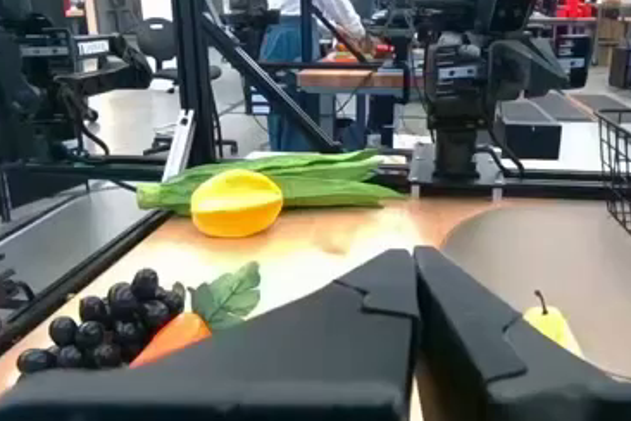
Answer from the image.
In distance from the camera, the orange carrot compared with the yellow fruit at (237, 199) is closer.
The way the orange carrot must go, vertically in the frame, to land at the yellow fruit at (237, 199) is up.
